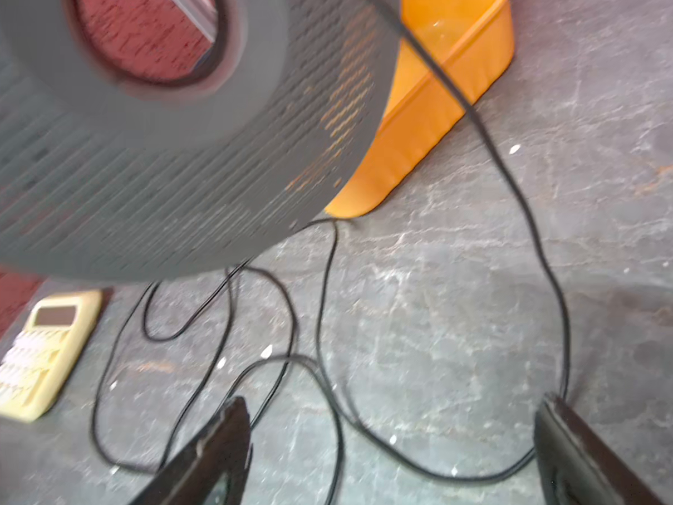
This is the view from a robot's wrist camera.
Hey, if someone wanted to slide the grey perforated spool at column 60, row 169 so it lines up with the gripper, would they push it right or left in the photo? right
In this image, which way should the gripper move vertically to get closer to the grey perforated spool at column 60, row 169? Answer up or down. up
